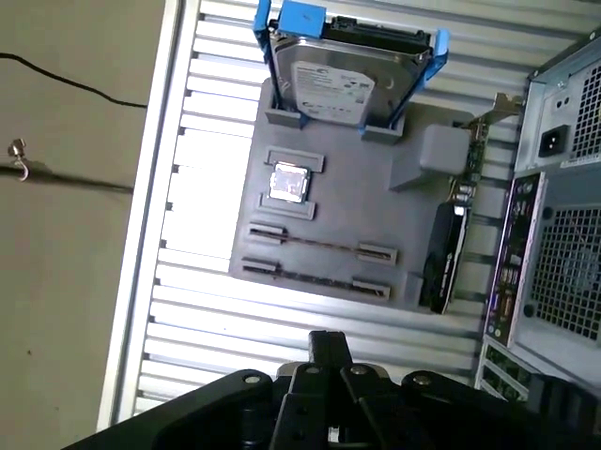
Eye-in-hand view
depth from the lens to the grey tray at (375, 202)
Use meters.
0.369
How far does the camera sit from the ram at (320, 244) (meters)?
0.369
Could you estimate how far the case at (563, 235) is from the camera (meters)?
0.279
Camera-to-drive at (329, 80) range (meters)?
0.271
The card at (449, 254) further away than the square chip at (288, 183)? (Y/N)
N
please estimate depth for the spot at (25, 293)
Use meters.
1.207
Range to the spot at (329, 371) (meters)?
0.114
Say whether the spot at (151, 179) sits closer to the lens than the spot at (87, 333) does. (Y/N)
Y
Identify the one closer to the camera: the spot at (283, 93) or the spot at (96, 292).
spot at (283, 93)
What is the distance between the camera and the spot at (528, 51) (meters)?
0.370
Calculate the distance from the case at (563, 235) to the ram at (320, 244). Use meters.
0.202
